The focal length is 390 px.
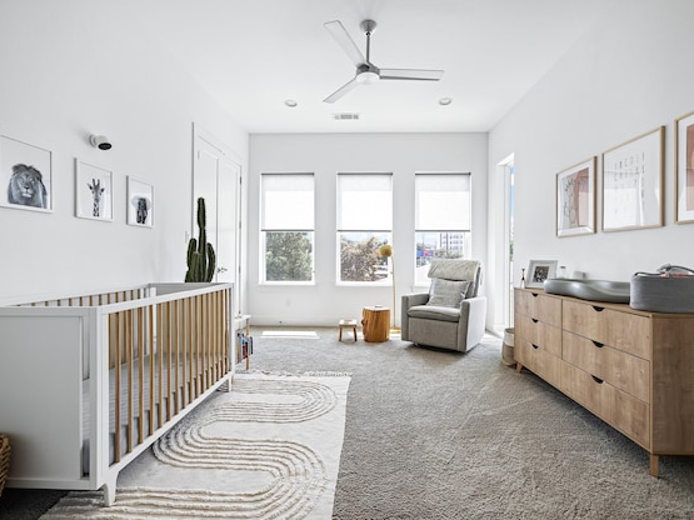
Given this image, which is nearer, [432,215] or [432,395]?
[432,395]

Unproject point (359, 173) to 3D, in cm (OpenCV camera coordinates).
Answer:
(18, -120, 541)

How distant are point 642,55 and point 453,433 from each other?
2481 millimetres

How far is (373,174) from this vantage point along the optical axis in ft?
17.8

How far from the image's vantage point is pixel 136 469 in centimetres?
182

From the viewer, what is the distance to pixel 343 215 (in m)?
5.46

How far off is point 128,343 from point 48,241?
926mm

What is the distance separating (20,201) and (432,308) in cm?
338

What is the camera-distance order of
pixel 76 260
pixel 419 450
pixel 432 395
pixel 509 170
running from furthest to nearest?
1. pixel 509 170
2. pixel 432 395
3. pixel 76 260
4. pixel 419 450

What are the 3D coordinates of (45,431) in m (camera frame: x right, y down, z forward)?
(-1.11, 0.64, 1.48)

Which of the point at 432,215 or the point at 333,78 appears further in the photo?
the point at 432,215

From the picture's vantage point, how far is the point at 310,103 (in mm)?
4345

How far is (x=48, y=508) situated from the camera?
5.02ft

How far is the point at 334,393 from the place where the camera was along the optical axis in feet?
9.26

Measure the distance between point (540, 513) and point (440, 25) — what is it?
3.00 m

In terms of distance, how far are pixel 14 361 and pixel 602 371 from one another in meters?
2.68

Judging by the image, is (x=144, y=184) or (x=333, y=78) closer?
(x=144, y=184)

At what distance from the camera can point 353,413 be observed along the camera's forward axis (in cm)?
246

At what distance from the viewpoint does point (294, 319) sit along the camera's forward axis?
5.45 metres

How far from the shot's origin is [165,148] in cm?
332

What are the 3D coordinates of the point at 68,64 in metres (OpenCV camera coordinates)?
(-1.57, -1.11, 2.24)

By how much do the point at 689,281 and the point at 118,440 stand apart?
2.50 m

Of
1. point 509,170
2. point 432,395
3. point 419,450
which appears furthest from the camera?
point 509,170
